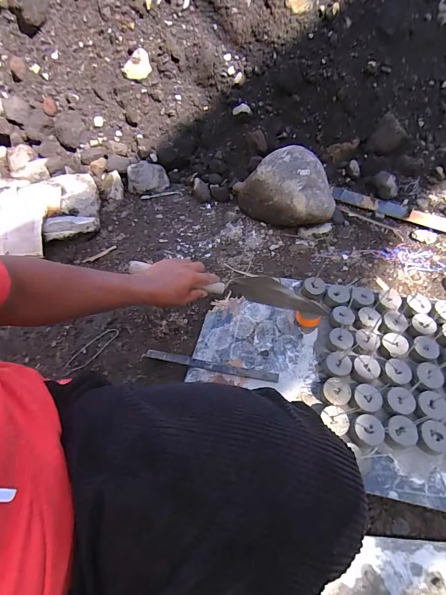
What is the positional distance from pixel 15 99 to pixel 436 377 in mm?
1660

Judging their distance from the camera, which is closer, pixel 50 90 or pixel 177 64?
pixel 177 64

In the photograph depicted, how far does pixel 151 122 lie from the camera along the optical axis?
1.095 m

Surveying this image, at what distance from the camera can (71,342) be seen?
2.456 ft

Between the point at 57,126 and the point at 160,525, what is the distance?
4.487ft

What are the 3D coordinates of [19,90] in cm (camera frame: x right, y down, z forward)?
(-79.3, -81.2, 124.4)

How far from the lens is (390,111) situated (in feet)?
3.615

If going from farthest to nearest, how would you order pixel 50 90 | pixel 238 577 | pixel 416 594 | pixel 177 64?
pixel 50 90 → pixel 177 64 → pixel 416 594 → pixel 238 577

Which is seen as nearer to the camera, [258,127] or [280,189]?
[280,189]

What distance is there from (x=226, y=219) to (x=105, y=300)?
0.586m

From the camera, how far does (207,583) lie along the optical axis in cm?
21.3

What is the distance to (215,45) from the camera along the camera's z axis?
1.057 meters

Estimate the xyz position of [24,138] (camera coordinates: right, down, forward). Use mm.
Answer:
(-767, -620, 1239)

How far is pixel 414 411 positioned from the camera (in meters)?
0.579

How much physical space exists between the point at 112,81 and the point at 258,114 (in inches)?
20.20

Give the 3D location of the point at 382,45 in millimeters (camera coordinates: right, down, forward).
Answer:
(593, -938, 1104)

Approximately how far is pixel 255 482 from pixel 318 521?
45 mm

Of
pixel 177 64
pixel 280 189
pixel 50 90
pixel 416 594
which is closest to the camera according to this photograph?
pixel 416 594

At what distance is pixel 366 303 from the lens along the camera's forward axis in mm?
725

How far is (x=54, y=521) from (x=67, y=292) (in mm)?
287

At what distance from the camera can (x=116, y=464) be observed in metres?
0.267

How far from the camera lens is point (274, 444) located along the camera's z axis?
229 mm
